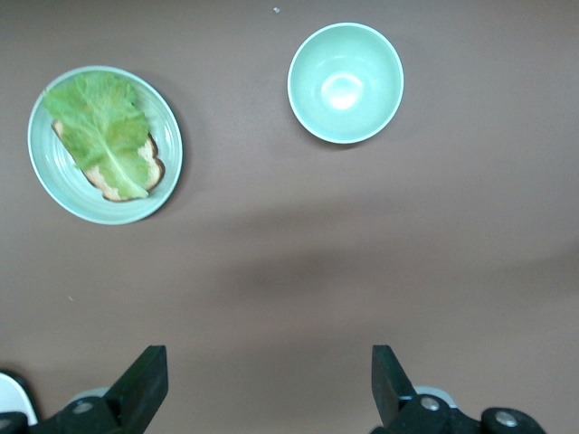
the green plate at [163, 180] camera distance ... 47.4 centimetres
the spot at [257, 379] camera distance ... 53.6 centimetres
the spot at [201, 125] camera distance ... 46.8 centimetres
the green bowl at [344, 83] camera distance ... 44.6 centimetres
